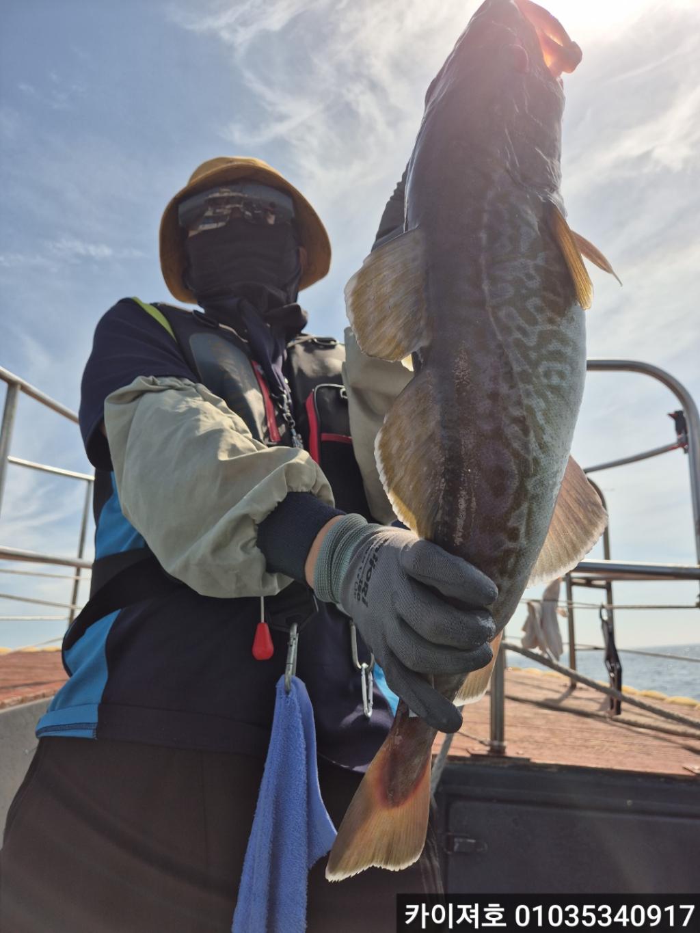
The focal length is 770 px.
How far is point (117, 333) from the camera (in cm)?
96.0
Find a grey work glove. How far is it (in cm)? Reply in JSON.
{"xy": [409, 608], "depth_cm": 61.0}
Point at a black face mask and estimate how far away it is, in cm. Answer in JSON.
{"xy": [245, 264], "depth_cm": 119.1}
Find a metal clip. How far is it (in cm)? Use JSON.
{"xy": [363, 672], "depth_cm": 91.6}
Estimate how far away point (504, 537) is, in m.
0.629
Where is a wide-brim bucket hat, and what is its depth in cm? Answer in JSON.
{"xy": [224, 176], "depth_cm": 121.0}
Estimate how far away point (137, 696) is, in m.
0.840
